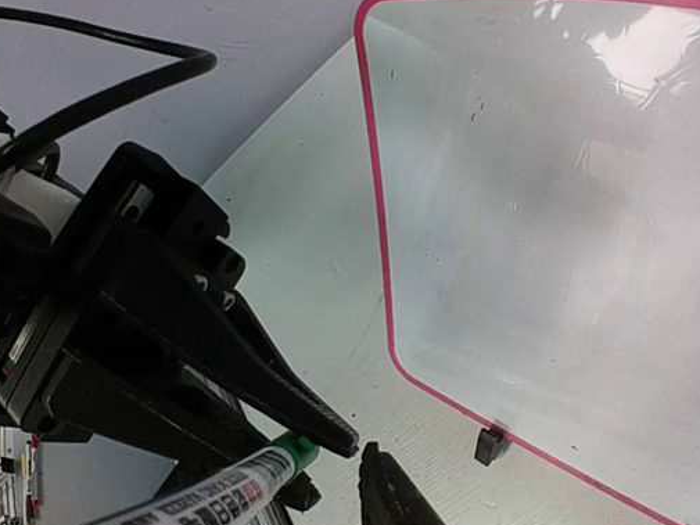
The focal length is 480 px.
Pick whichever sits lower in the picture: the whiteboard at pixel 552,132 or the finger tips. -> the finger tips
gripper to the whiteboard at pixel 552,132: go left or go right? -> right
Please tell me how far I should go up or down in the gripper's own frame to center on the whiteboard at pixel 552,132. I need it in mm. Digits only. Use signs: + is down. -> -48
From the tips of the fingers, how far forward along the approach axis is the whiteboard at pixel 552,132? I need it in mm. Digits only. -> 120
